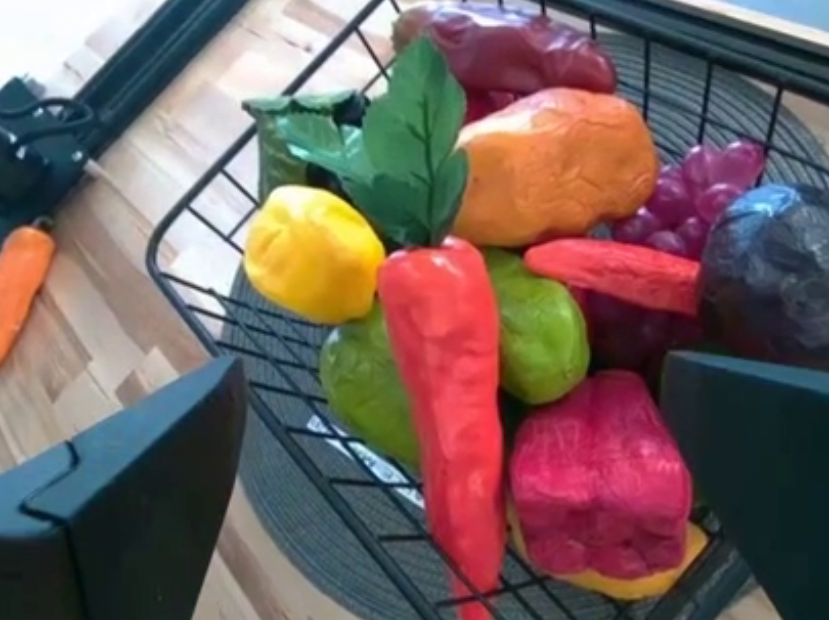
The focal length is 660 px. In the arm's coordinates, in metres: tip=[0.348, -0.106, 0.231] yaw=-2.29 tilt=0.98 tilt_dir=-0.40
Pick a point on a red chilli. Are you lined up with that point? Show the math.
Red chilli: pixel (443, 389)
Where the gripper would land if lowered straight down: (604, 525)
Error right in the image ≈ -0.039 m
Error up in the image ≈ 0.039 m
Image right, in the arm's axes = (cos(yaw), sin(yaw)) = (cos(-2.29), sin(-2.29)) = (-0.659, -0.752)
Image up, in the arm's axes = (-sin(yaw), cos(yaw)) = (0.752, -0.659)
Move = error right * image right + error up * image up = -0.039 * (-0.659, -0.752) + 0.039 * (0.752, -0.659) = (0.055, 0.004) m
New position = tip + move = (0.348, -0.106) + (0.055, 0.004) = (0.403, -0.102) m
Length of the move = sqrt(0.055^2 + 0.004^2) = 0.055 m
Lined up (within 0.02 m)? 0.055 >= 0.02, so no
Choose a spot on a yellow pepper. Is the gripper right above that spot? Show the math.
Yellow pepper: pixel (312, 250)
Where the gripper would land if lowered straight down: (604, 525)
Error right in the image ≈ -0.087 m
Error up in the image ≈ 0.101 m
Image right, in the arm's axes = (cos(yaw), sin(yaw)) = (cos(-2.29), sin(-2.29)) = (-0.659, -0.752)
Image up, in the arm's axes = (-sin(yaw), cos(yaw)) = (0.752, -0.659)
Move = error right * image right + error up * image up = -0.087 * (-0.659, -0.752) + 0.101 * (0.752, -0.659) = (0.133, -0.001) m
New position = tip + move = (0.348, -0.106) + (0.133, -0.001) = (0.481, -0.107) m
Length of the move = sqrt(0.133^2 + (-0.001)^2) = 0.133 m
Lined up (within 0.02 m)? 0.133 >= 0.02, so no
